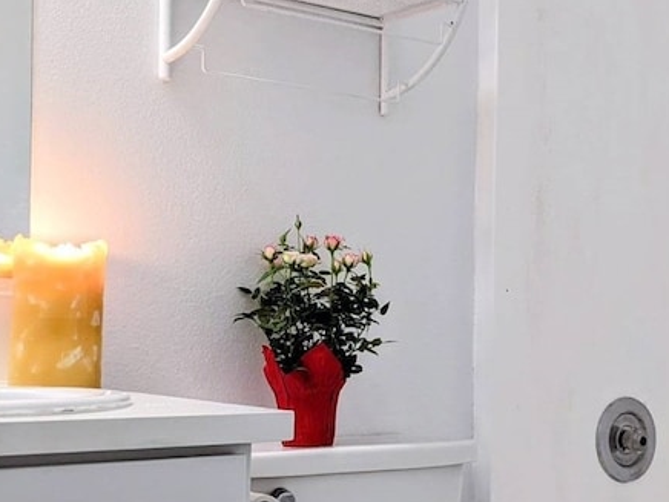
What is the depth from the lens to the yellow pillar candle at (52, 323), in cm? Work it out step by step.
Opposite edges: (60, 242), (54, 388)
Physical span across the line of sight ~ 19.5 cm
Apparent span = sqrt((60 - 54)**2 + (388 - 242)**2) = 146 px
Focal length ~ 1280 px
Distance = focal length * physical span / apparent span = 1280 * 19.5 / 146 = 171.0 cm
